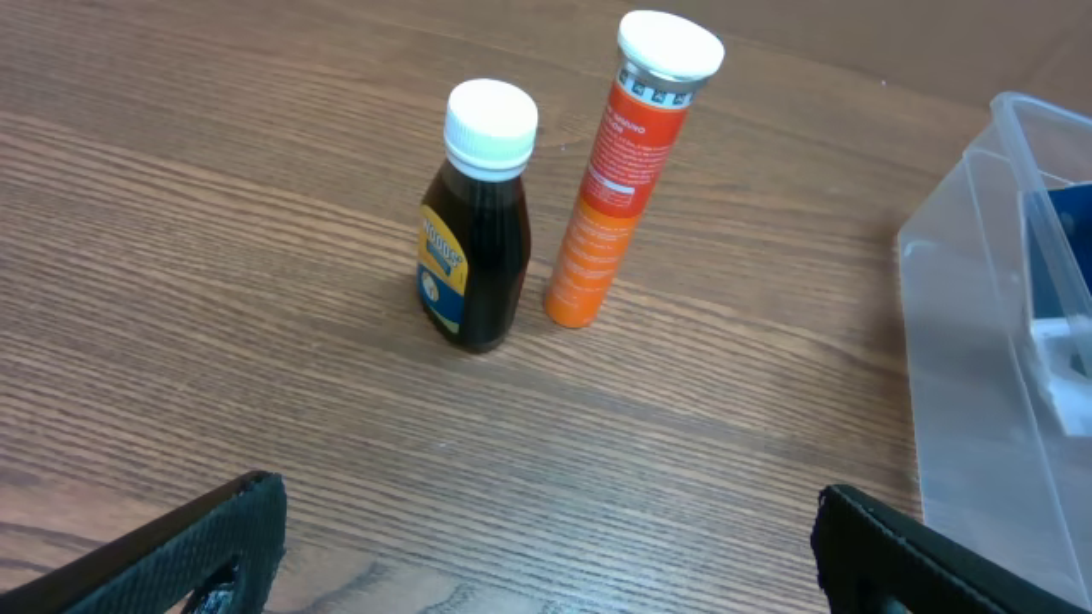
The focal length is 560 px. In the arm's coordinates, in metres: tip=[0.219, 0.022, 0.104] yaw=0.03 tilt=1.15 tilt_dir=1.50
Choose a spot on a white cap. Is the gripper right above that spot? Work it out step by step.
White cap: pixel (671, 46)
Spot straight below the gripper: below the picture
Offset right in the picture ≈ 0.035 m
Offset up in the picture ≈ 0.136 m
Picture right, in the arm's axes = (cos(yaw), sin(yaw)) = (cos(0.03), sin(0.03)) = (1.000, 0.030)
Picture up, in the arm's axes = (-sin(yaw), cos(yaw)) = (-0.030, 1.000)
Move = offset right * picture right + offset up * picture up = 0.035 * (1.000, 0.030) + 0.136 * (-0.030, 1.000) = (0.031, 0.137) m
New position = tip + move = (0.219, 0.022) + (0.031, 0.137) = (0.250, 0.159) m
Length of the move = sqrt(0.031^2 + 0.137^2) = 0.140 m
Lined up (within 0.02 m)? 0.140 >= 0.02, so no
